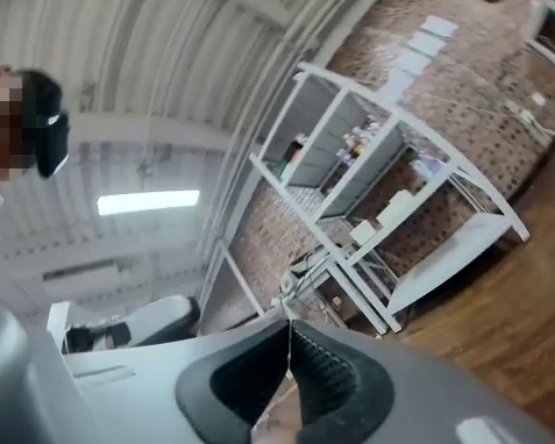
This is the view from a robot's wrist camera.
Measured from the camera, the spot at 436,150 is 1.02 metres away.
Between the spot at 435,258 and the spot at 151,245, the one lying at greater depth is the spot at 151,245.
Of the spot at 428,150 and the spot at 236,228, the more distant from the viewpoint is the spot at 236,228.
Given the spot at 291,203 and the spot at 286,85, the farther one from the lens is the spot at 286,85.
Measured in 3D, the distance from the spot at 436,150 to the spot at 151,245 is 3.72 metres.
